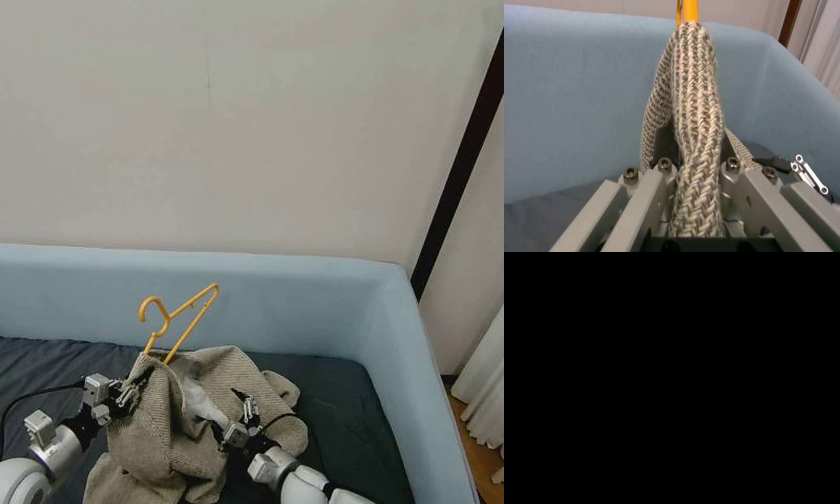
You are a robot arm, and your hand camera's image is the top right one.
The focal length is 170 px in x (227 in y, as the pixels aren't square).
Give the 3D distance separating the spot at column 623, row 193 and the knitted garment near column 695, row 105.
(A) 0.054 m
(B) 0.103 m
A
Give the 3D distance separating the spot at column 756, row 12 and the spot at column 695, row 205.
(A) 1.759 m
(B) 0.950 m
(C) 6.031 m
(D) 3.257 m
B
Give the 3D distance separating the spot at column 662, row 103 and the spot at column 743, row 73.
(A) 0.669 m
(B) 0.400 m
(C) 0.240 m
A
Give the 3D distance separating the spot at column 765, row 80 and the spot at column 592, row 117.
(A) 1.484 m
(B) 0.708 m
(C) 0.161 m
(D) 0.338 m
B
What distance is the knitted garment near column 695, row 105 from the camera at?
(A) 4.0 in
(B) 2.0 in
A
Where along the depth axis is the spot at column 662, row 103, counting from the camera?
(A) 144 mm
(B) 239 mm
A
